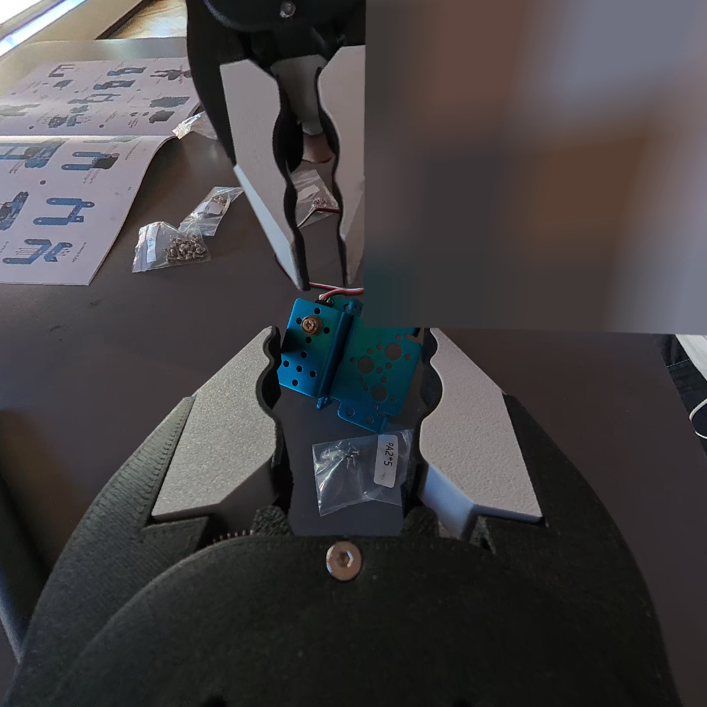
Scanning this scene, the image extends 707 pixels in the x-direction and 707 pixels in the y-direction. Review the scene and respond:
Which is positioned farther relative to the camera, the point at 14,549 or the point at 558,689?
the point at 14,549

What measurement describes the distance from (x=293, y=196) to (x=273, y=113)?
0.111ft

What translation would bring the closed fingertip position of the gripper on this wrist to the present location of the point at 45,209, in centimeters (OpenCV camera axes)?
(-27.2, -11.4, 11.0)

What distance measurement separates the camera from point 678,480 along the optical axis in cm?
14.5

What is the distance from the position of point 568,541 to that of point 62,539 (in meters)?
0.211

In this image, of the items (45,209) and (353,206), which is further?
(45,209)

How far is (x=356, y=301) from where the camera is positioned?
14.4 cm

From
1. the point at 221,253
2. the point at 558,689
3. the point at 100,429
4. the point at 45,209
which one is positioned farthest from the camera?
the point at 45,209

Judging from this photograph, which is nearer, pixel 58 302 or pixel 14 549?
pixel 14 549

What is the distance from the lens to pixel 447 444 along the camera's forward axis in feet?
0.245

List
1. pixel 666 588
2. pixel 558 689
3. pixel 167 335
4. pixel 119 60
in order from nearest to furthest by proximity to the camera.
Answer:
pixel 558 689 < pixel 666 588 < pixel 167 335 < pixel 119 60

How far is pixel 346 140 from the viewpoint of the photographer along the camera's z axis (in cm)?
13.6

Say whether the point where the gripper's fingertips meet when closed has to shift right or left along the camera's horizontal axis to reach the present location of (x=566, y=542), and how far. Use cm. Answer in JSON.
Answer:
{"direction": "right", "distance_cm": 4.1}

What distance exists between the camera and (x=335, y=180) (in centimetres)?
13.9

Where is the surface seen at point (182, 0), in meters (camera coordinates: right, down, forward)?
(-2.092, -4.330, 3.635)

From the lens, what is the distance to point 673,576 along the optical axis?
0.128 metres

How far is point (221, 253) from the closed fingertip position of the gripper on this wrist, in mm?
147

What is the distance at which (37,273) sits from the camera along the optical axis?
0.232m

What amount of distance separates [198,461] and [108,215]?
0.967ft

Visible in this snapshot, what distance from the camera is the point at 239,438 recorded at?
0.077 m

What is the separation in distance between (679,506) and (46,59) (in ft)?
2.809

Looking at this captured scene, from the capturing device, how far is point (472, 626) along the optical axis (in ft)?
0.141

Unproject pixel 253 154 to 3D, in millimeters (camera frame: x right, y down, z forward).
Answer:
(-46, -93, 138)

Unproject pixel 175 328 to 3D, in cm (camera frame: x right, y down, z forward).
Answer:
(-12.1, -1.7, 20.2)

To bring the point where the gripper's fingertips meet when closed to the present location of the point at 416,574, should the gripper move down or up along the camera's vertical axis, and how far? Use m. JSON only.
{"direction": "down", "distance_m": 0.050}

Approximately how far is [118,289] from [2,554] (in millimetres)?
165

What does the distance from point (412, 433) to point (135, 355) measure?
0.182m
